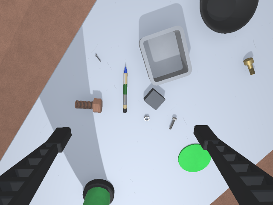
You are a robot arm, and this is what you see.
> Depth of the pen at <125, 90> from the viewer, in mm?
about 405 mm
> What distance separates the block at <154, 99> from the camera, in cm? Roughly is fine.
about 40 cm
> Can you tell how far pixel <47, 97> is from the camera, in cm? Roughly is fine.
about 42 cm
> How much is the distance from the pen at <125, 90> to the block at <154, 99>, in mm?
about 71 mm
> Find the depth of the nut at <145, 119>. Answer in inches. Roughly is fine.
about 17 in
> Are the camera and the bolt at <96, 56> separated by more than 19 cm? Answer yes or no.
yes
